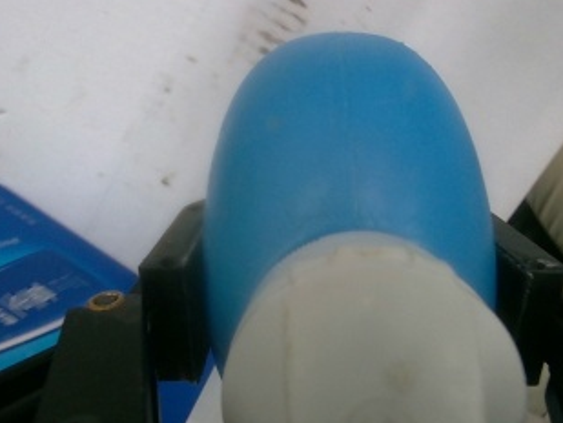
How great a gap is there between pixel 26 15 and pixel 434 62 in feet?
1.092

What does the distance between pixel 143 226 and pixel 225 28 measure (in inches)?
7.02

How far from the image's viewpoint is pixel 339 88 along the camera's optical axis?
0.080 meters

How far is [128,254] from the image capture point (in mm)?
349

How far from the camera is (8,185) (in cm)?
35.1

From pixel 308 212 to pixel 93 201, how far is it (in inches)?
12.68

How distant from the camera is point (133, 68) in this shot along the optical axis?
12.80 inches

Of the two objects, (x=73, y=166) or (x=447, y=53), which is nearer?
(x=447, y=53)

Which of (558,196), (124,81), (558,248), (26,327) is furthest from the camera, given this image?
(558,248)

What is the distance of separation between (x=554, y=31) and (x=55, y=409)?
0.374m

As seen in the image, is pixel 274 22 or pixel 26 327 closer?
pixel 26 327

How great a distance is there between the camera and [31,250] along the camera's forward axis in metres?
0.292

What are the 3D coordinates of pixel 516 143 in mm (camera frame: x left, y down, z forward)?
(-186, -54, 306)

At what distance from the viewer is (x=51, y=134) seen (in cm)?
34.1

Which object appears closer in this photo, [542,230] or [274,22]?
[274,22]

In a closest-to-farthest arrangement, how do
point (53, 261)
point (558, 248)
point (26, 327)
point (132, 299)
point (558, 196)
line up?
point (132, 299), point (26, 327), point (53, 261), point (558, 196), point (558, 248)

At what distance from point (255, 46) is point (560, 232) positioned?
1.408ft

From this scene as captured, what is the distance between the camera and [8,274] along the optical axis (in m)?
0.257

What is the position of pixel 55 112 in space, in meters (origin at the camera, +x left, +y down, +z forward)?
(0.191, -0.084, 0.337)

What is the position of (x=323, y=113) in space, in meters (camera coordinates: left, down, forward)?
(-0.008, -0.019, 0.078)

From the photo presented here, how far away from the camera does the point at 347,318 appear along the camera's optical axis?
0.175 feet

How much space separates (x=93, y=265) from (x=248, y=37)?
0.725ft

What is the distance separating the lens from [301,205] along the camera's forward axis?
7.1 centimetres
